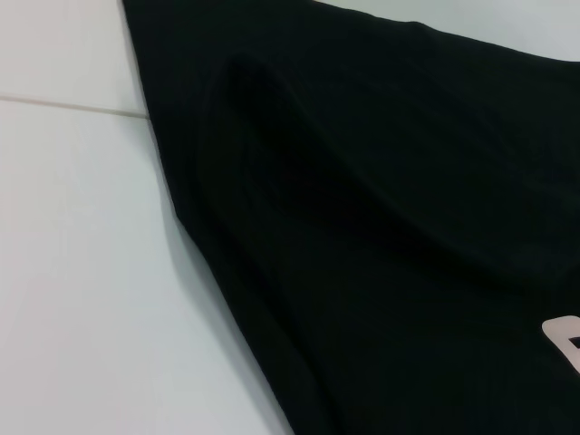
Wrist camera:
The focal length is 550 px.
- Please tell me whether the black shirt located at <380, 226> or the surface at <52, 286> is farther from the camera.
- The black shirt located at <380, 226>
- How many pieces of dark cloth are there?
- There is one piece of dark cloth.
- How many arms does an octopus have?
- An octopus has eight arms.
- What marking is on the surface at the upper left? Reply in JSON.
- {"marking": "thin straight line"}
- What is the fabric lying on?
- A smooth white surface
